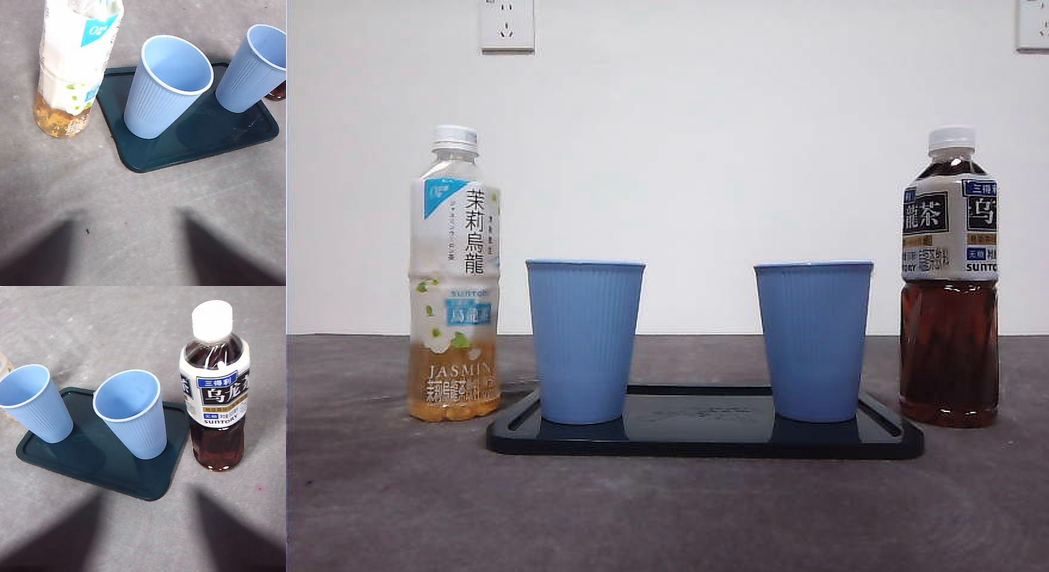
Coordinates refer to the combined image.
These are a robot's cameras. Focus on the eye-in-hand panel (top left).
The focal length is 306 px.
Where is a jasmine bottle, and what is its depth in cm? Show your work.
Pixel: (75, 55)
Endpoints: (39, 54), (107, 61)
Apparent size = √((107 - 39)² + (61 - 54)²) = 68 px
Real size ≈ 6.1 cm
Depth = focal length × real size / apparent size = 306 × 6.1 / 68 = 27.4 cm
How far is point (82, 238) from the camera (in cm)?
31.4
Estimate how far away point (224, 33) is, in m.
0.580
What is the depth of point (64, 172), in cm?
34.5
